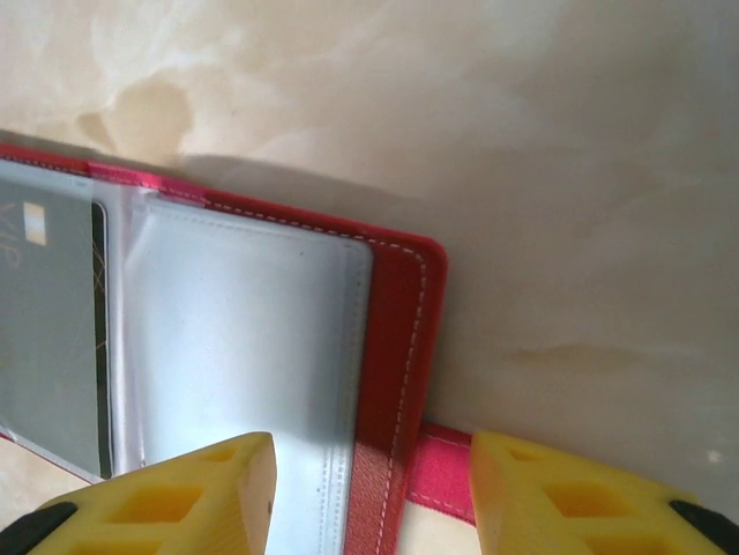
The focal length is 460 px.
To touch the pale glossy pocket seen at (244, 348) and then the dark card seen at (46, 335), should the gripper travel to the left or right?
Left
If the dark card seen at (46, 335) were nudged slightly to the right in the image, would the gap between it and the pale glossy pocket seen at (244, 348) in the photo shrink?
Yes
